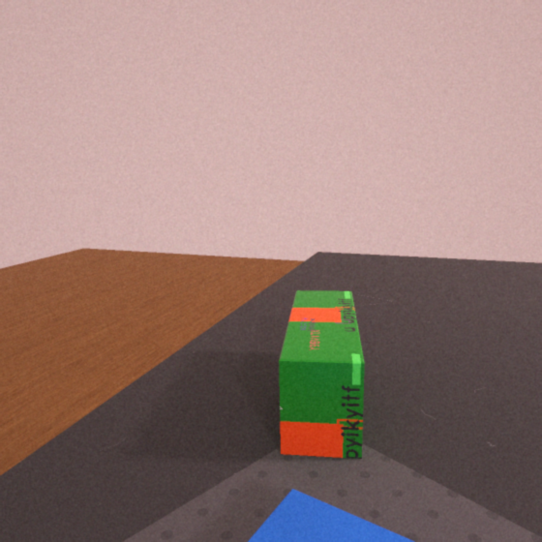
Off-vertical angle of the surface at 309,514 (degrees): 90
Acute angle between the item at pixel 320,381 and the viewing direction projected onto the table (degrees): 7
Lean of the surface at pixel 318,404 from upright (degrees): 0
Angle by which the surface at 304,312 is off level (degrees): 0
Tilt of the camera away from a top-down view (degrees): 76
